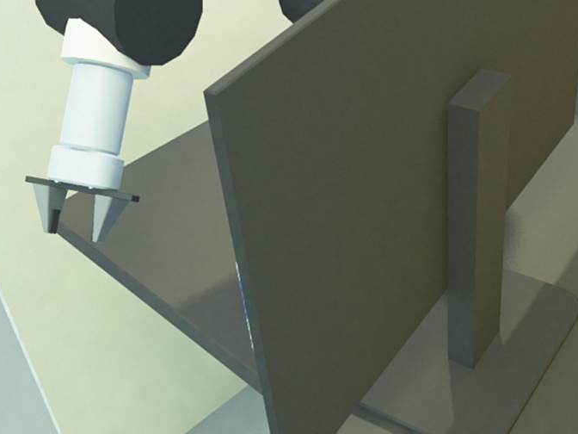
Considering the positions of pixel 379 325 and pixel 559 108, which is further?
pixel 559 108

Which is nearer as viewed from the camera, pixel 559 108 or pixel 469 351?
pixel 469 351

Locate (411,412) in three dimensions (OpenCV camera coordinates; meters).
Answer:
(0.105, 0.167, 0.769)

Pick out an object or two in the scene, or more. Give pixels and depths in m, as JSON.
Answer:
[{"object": "monitor", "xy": [396, 207], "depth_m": 0.628}]

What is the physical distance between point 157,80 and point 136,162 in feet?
1.196

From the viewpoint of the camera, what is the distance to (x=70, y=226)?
104.7 centimetres

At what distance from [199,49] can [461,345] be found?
86.5 cm

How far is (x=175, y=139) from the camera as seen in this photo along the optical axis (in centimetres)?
116.7

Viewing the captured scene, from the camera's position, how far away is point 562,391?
78.0 cm

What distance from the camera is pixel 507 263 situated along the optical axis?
914 millimetres

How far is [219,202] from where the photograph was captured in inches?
41.33

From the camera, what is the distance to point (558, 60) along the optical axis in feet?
2.716

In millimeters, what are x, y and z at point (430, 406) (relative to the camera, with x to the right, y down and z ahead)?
(122, 163, 772)

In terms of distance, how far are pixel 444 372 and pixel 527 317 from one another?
105mm

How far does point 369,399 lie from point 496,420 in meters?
0.110

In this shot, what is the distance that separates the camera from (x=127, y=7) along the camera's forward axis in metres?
0.788

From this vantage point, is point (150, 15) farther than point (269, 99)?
Yes

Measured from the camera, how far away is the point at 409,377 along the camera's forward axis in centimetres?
79.9
